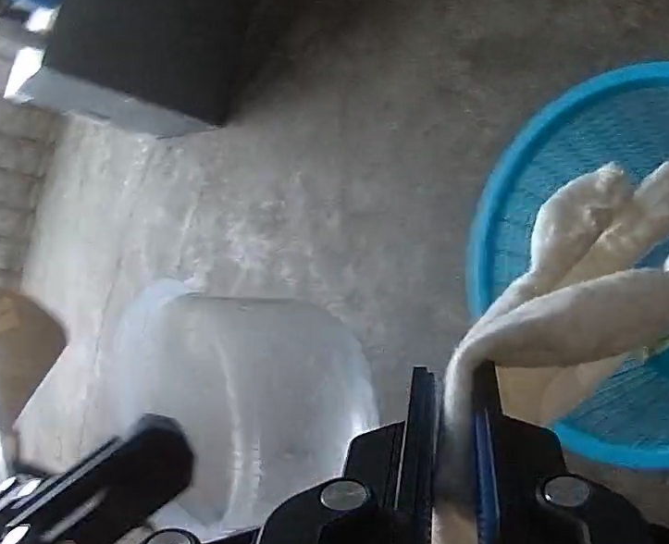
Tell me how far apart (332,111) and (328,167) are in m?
0.09

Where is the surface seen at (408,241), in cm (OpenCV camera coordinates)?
(9.4, -4.0, 72.3)

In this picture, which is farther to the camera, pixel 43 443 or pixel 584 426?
pixel 43 443

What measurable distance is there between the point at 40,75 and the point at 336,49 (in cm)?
54.0

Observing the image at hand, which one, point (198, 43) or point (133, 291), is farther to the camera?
point (133, 291)

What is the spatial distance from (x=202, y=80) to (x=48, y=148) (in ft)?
5.16

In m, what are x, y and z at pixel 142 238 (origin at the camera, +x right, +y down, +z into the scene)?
(-0.470, -0.077, 1.334)

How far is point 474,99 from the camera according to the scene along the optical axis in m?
0.68

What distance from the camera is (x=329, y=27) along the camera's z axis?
3.007ft

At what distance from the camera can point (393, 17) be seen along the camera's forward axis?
0.80 metres

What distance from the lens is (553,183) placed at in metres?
0.40

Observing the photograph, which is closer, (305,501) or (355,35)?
(305,501)

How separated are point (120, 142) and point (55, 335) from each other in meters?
1.03

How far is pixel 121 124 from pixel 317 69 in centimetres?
52.7

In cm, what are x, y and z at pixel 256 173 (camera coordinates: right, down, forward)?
(-14.1, -17.3, 100.0)

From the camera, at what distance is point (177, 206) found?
1218 millimetres

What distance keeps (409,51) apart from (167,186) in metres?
0.72

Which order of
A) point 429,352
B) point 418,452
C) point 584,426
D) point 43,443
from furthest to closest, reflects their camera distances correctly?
point 43,443
point 429,352
point 584,426
point 418,452

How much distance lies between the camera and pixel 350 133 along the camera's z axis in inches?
32.82

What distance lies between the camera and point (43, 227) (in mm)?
2164

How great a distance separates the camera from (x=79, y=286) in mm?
1675

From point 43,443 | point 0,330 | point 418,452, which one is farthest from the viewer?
point 43,443

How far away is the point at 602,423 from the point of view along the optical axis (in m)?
0.34
